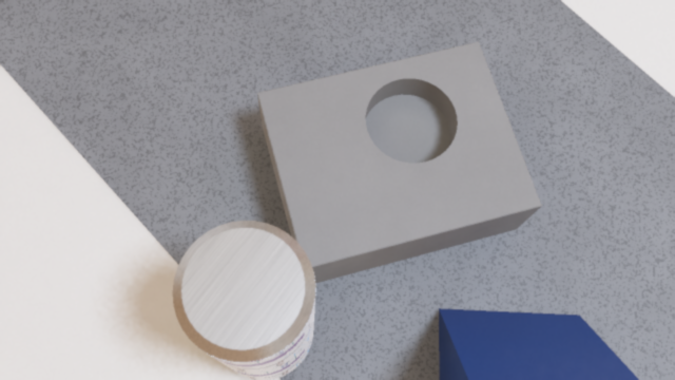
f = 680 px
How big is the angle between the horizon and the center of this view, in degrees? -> 71
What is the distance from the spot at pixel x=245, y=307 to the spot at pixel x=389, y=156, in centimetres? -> 16.1
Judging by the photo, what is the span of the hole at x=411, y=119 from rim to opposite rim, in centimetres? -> 5.0
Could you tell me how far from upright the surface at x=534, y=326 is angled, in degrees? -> 31
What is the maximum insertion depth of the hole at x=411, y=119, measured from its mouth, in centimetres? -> 2.0
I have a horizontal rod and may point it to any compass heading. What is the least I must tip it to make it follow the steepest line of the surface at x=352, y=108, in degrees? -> 0
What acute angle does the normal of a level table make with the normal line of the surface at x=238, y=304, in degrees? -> 0
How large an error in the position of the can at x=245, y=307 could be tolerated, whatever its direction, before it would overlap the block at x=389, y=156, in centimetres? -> 0.6
